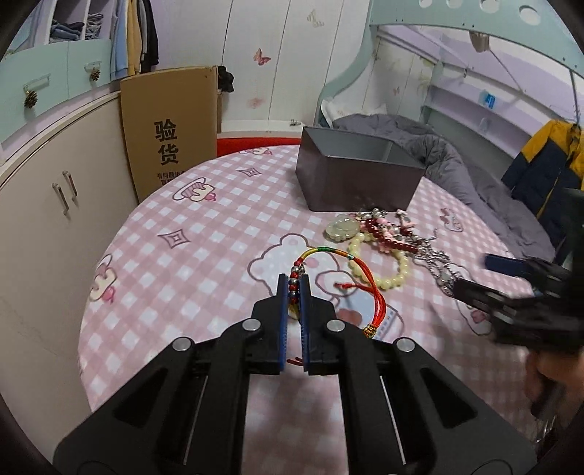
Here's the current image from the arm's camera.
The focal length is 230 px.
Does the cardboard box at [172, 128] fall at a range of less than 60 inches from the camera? yes
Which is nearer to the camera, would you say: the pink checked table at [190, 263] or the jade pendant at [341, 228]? the pink checked table
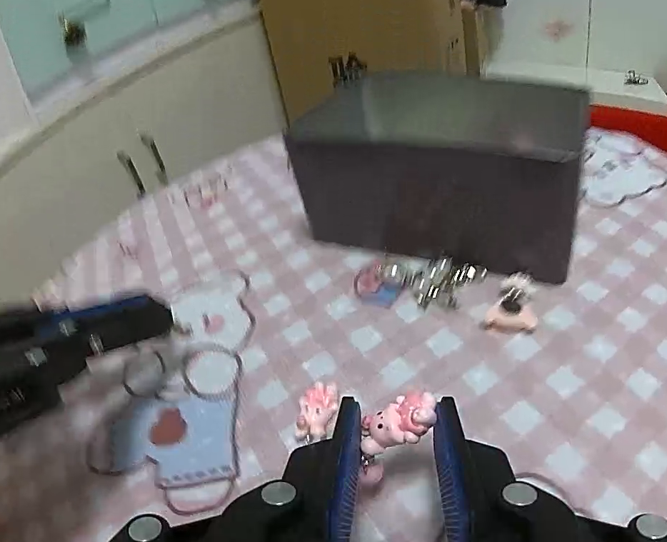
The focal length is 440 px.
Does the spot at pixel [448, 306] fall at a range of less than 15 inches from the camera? yes
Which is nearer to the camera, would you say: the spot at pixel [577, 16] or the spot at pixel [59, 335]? the spot at pixel [59, 335]
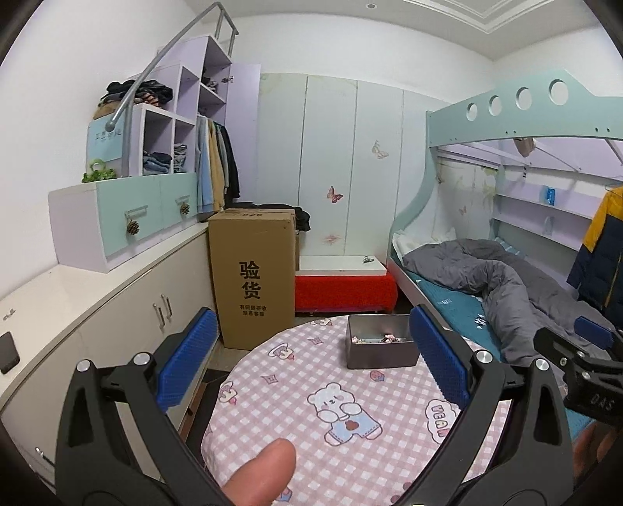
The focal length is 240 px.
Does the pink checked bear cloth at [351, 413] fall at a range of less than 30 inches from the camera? yes
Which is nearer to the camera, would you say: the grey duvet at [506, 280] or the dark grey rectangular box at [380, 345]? the dark grey rectangular box
